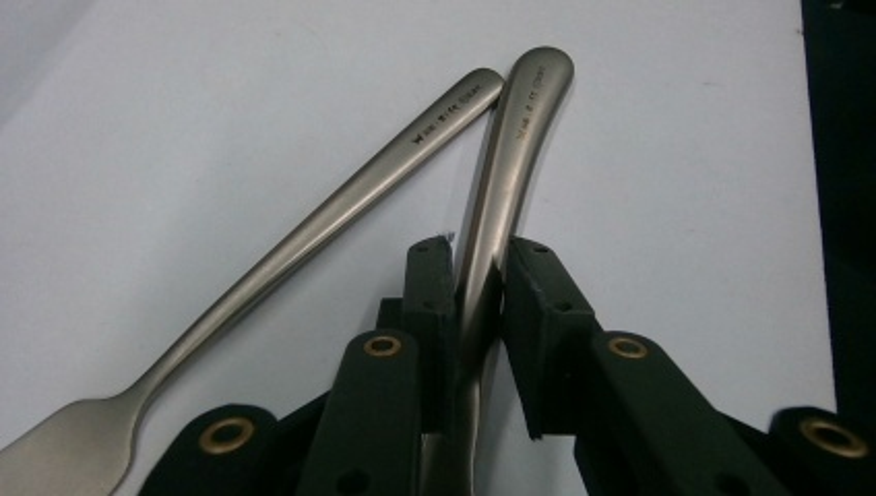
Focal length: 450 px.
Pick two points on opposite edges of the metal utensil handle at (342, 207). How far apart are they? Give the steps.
Real size ≈ 13.0 cm
Endpoints: (129, 392), (496, 74)
Apparent size = sqrt((496 - 129)^2 + (392 - 74)^2) = 486 px
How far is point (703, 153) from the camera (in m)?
0.133
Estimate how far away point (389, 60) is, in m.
0.145
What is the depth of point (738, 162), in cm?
13.3
